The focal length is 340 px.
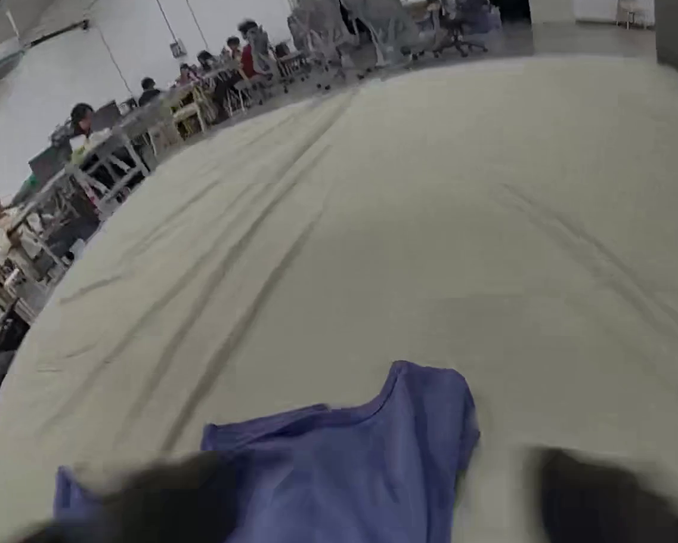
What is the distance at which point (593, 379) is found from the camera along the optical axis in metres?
0.186

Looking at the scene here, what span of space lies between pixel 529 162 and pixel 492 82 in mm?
361

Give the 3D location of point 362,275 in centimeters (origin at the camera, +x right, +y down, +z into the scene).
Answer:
(2.4, 0.4, 34.2)

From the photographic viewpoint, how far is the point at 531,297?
252 mm

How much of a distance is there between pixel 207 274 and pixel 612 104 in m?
0.729

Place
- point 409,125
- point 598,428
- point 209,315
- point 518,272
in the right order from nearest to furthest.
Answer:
point 598,428 < point 518,272 < point 209,315 < point 409,125

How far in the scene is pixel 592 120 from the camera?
40.5 cm

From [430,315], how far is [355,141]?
396 mm

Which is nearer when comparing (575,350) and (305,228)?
(575,350)

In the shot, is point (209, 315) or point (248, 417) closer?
point (248, 417)

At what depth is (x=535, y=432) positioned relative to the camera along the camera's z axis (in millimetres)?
181

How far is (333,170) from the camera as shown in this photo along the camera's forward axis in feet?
1.702

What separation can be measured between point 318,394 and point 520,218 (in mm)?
264

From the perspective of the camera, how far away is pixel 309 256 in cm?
39.2

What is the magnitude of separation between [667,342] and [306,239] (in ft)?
1.284

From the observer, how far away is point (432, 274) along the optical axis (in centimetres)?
31.0

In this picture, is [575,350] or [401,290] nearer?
[575,350]

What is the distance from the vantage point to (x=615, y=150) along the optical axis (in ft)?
1.109

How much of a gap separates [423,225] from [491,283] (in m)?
0.110

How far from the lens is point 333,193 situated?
46.9 centimetres

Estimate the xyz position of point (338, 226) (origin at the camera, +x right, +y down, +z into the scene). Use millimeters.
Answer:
(-1, -55, 411)

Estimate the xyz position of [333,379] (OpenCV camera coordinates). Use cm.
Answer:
(-0.6, 8.9, 27.2)

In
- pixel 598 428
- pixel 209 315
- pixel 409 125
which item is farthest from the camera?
pixel 409 125
